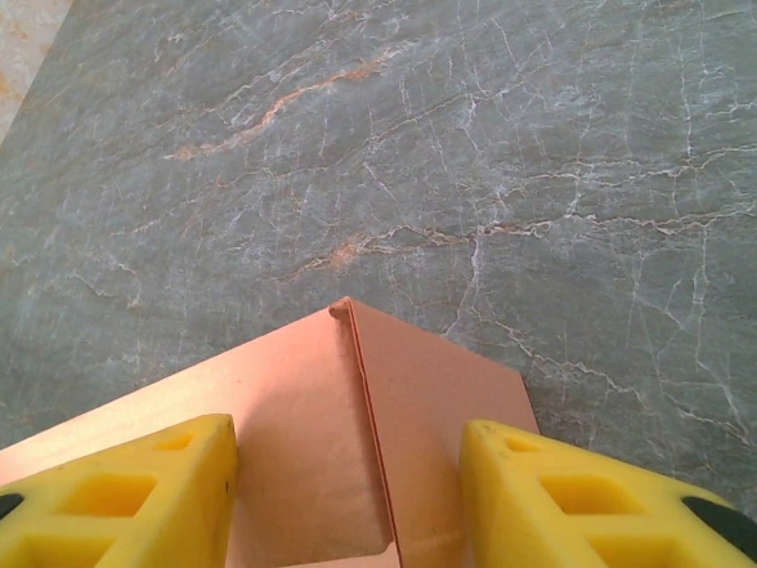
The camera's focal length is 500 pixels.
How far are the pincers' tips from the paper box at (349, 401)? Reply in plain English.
Close to 1.5 cm.
